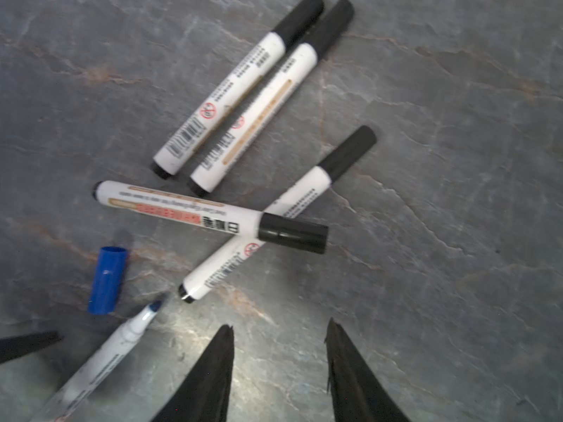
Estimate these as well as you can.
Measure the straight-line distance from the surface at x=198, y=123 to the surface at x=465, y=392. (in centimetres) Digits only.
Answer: 20.7
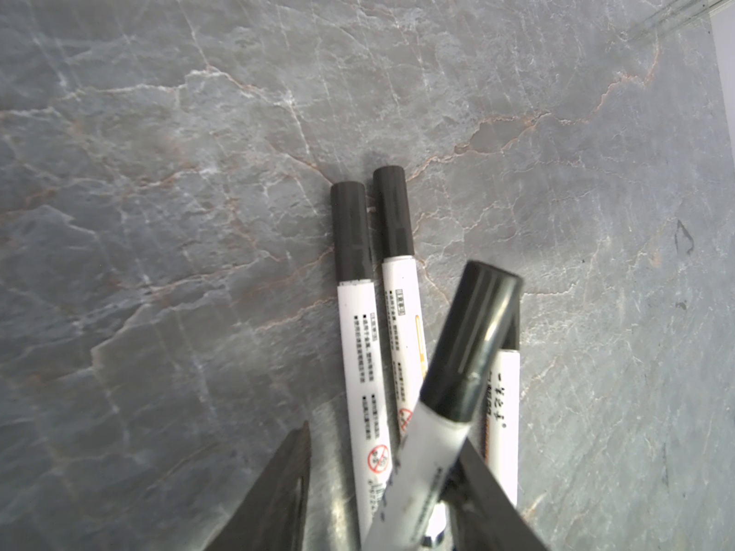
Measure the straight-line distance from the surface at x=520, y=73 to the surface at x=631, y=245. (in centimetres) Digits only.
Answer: 15.8
